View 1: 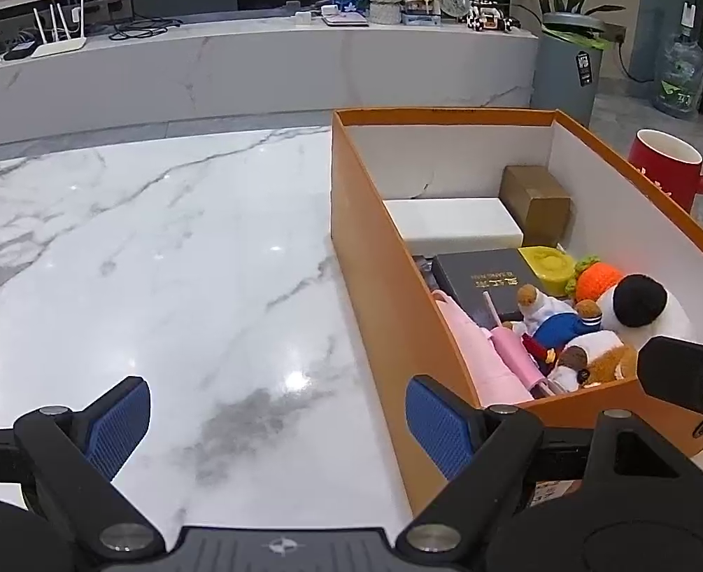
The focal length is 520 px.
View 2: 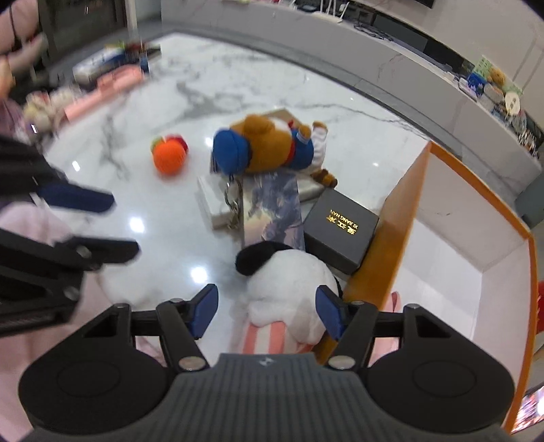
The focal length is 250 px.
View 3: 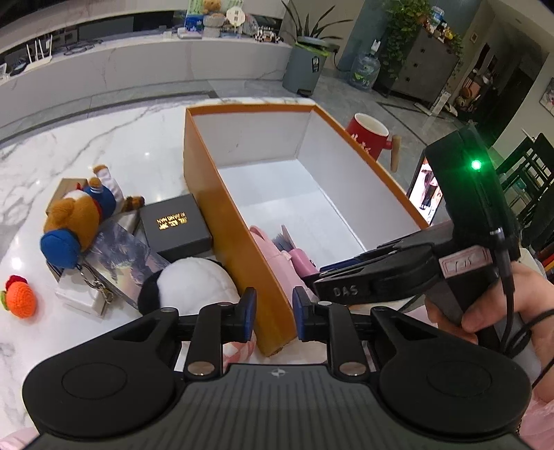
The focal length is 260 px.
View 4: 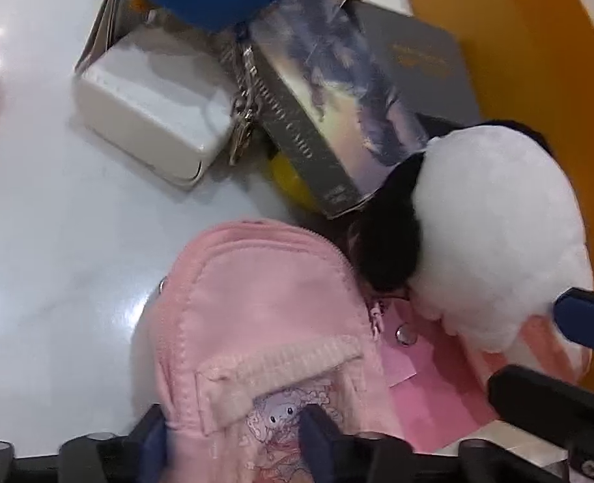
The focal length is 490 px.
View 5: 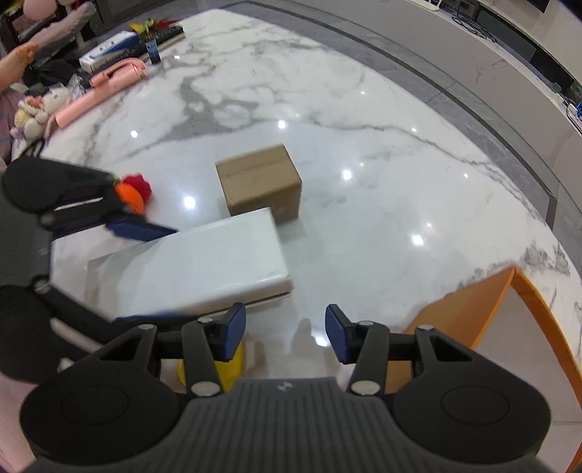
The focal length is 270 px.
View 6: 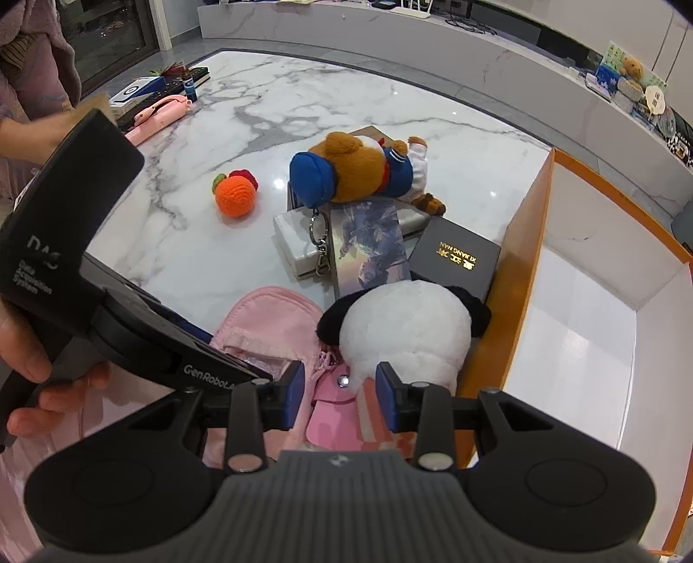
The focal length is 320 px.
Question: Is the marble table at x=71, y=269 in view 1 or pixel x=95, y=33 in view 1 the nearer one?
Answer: the marble table at x=71, y=269 in view 1

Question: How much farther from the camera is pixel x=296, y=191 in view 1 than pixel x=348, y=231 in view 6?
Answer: 0.268 meters

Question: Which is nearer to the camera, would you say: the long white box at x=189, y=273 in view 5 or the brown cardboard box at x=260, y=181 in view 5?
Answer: the long white box

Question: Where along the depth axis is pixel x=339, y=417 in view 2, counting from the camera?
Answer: about 0.038 meters

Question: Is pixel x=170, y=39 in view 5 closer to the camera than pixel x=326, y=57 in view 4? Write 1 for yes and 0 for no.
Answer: 0

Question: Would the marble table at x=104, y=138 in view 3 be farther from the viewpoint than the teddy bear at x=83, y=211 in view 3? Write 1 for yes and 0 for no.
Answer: 1

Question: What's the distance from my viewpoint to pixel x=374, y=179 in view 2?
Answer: about 0.346 meters

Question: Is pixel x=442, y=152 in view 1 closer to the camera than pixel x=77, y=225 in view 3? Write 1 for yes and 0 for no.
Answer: 0

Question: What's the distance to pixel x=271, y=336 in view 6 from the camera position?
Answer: about 0.219 meters

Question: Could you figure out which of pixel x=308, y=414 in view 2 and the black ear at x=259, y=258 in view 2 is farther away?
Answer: the black ear at x=259, y=258 in view 2

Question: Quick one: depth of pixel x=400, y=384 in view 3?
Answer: about 0.050 meters

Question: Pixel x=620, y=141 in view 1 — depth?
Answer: about 1.729 meters

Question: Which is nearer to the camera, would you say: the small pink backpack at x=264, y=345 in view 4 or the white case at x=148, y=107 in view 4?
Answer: the small pink backpack

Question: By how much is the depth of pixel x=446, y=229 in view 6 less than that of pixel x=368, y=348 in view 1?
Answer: 0.064 meters

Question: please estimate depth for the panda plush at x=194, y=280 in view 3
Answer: about 0.194 meters

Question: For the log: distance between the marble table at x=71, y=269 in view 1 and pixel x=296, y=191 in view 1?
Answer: about 0.230 meters

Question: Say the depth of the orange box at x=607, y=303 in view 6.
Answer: about 0.276 meters

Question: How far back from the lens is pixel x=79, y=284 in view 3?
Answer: about 0.203 meters

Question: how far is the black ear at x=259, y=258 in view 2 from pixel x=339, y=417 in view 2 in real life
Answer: about 0.153 meters

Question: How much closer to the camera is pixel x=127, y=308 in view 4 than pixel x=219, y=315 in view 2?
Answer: 0.066 meters

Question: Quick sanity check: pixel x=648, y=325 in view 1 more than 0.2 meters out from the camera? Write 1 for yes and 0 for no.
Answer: 1

